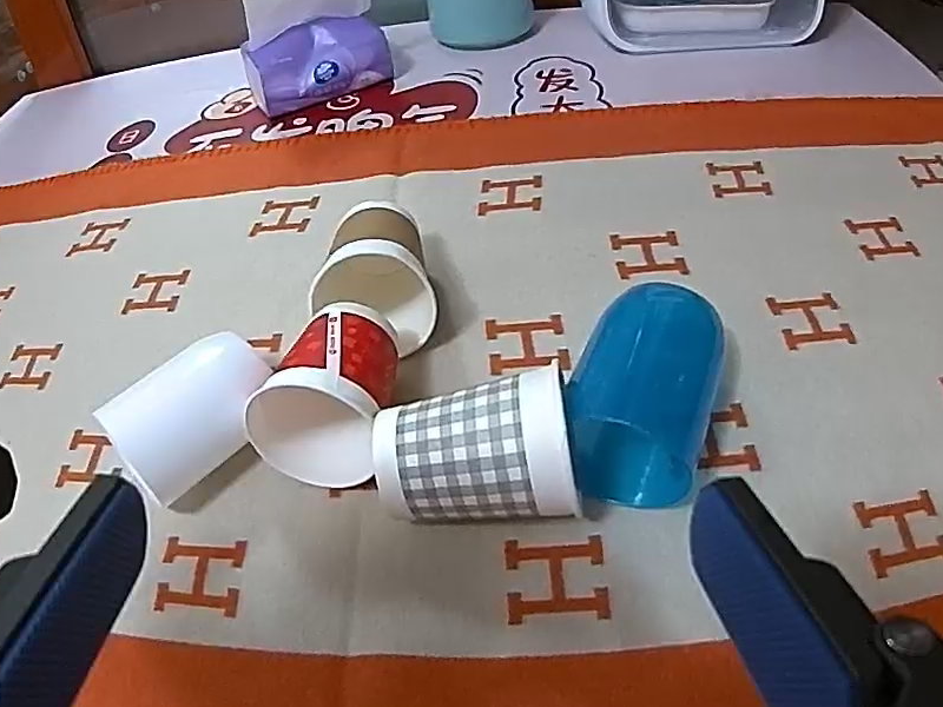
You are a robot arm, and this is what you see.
Q: Suppose the image is rotated 180 degrees. Which of the blue cup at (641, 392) or the purple tissue pack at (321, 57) would end up nearer the bottom edge?
A: the purple tissue pack
Q: To slide the blue cup toward the centre of the photo, which side of it should I push, left or right?
A: right
Q: To help a person at the camera spot the blue cup, should I tell them it's left or right of the purple tissue pack?
A: right
Q: Because of the purple tissue pack, which side of the frame is the safe lane, right or left?
A: right
Q: Ranking the objects by how close they appear to the image's bottom edge, closest first, does the blue cup rank above the purple tissue pack?
A: yes
